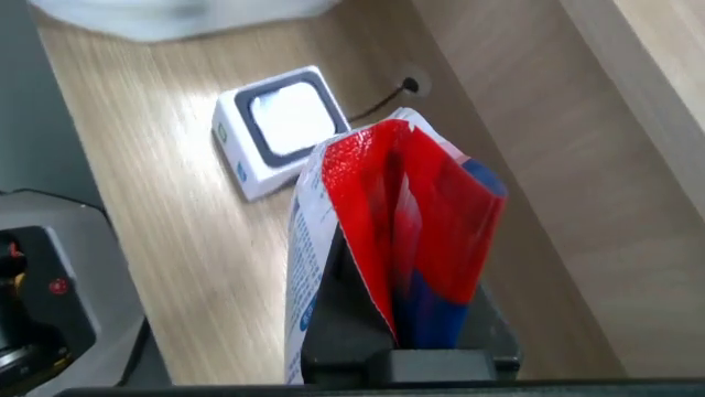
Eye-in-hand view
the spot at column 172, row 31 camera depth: 38 cm
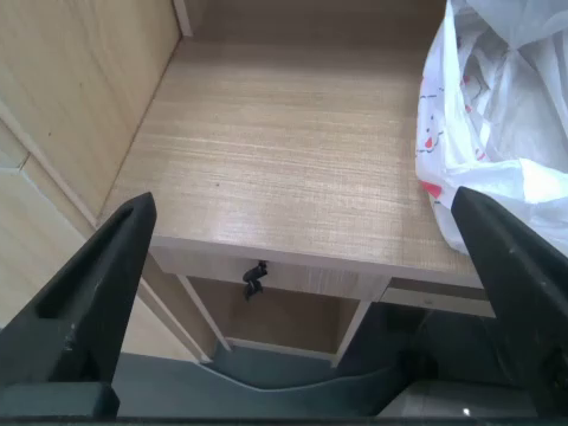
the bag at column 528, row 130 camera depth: 41 cm
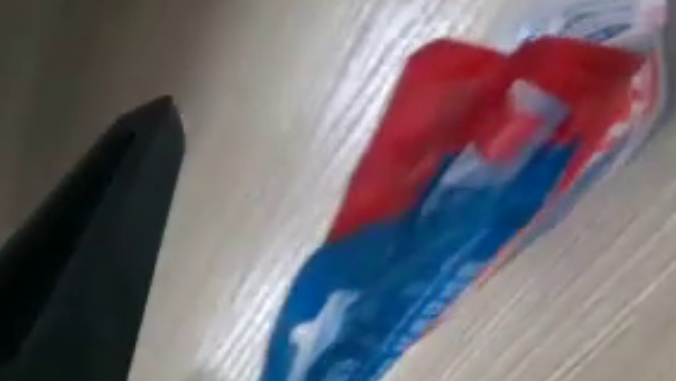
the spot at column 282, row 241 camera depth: 35 cm
